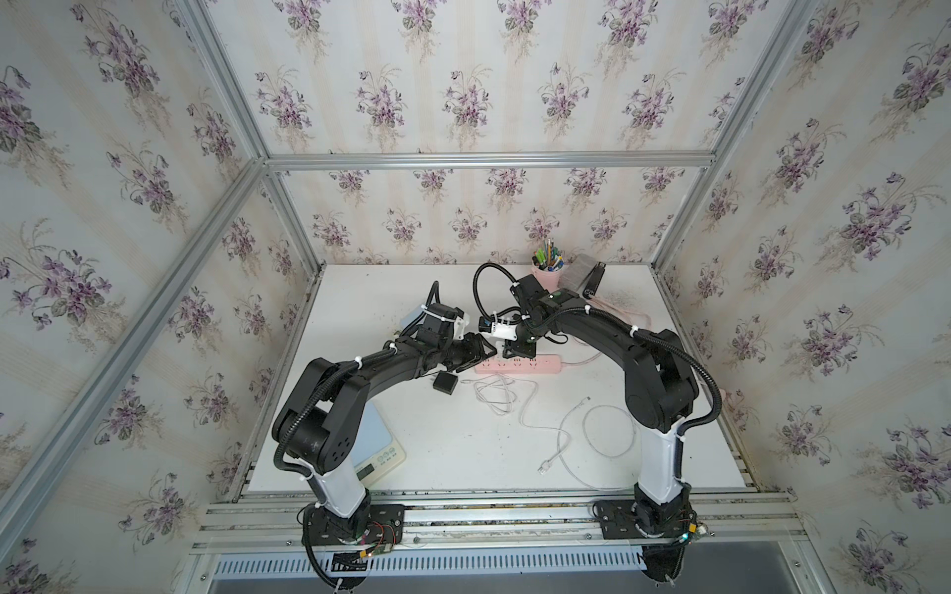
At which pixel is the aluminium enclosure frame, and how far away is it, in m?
(269, 161), 0.935 m
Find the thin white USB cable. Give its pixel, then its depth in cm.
(561, 422), 88.3 cm
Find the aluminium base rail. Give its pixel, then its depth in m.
(766, 520), 0.762 m
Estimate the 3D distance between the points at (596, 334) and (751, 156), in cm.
68.6
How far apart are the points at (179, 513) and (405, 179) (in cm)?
90.0
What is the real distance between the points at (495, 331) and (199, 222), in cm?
66.8
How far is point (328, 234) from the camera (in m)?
1.157
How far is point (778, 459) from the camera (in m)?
0.802
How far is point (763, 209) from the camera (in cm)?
84.5
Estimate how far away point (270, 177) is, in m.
0.960
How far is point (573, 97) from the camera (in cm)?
88.3
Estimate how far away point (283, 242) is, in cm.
107.4
